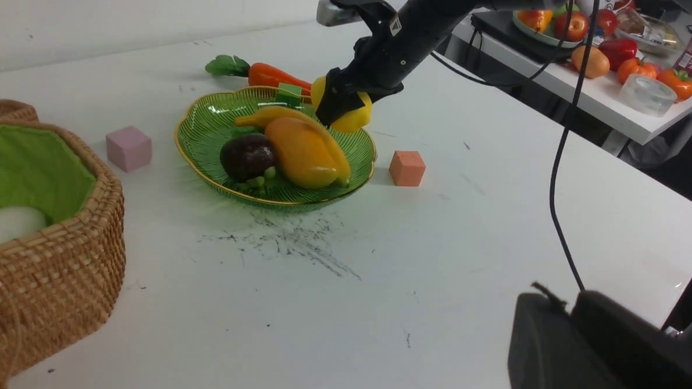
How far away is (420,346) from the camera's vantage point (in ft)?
1.682

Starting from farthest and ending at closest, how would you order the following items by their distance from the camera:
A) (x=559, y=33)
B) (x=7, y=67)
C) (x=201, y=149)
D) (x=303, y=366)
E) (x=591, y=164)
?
(x=559, y=33) → (x=591, y=164) → (x=7, y=67) → (x=201, y=149) → (x=303, y=366)

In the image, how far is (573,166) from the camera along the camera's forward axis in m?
0.861

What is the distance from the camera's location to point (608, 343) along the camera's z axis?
94 millimetres

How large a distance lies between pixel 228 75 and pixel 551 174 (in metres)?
0.531

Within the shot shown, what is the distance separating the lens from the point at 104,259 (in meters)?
0.412

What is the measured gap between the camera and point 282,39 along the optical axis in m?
0.978

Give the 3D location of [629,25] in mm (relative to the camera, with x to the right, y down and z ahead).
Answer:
(810, -484, 1493)

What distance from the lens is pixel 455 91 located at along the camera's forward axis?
98.1cm

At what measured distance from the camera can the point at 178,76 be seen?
80.1 centimetres

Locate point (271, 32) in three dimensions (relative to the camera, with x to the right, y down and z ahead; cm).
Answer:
(-13.9, -30.4, 99.5)

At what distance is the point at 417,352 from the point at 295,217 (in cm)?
21.1

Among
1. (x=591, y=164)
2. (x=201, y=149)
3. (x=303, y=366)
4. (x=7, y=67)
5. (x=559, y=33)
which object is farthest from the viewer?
(x=559, y=33)

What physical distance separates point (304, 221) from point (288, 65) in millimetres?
389

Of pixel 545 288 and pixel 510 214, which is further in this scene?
pixel 510 214

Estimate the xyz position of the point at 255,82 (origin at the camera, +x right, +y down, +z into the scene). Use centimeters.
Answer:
(-13.6, -16.9, 79.6)

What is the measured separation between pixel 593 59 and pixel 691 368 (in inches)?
49.98

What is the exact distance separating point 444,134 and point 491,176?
0.114 meters

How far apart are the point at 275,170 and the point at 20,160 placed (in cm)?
26.4

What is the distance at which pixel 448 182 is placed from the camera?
74.5 centimetres

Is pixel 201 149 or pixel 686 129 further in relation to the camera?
pixel 686 129

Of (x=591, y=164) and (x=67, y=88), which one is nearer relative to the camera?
(x=67, y=88)

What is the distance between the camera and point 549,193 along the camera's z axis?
2.465 feet
